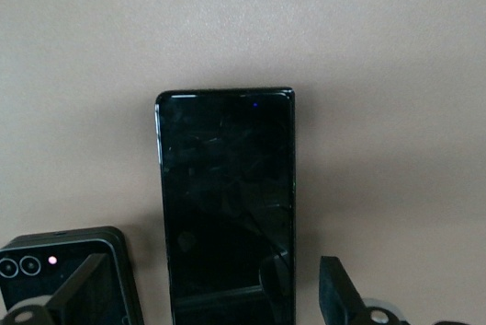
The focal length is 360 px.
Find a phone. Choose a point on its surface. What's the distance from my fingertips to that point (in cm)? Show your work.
Where the fingertips would meet: at (215, 264), depth ≈ 16.4 cm
Phone: at (226, 141), depth ≈ 17.9 cm
Ahead = object depth − fingertip depth = 17.9 − 16.4 = 1.5 cm
Right of the fingertips ≈ 0.5 cm
Down from the fingertips ≈ -5.6 cm
Distance = √(ahead² + right² + down²) = √(1.5² + 0.5² + (-5.6)²) = 5.8 cm
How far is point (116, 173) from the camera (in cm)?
20.2
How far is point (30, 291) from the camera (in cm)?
20.2
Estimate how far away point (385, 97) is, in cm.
18.7
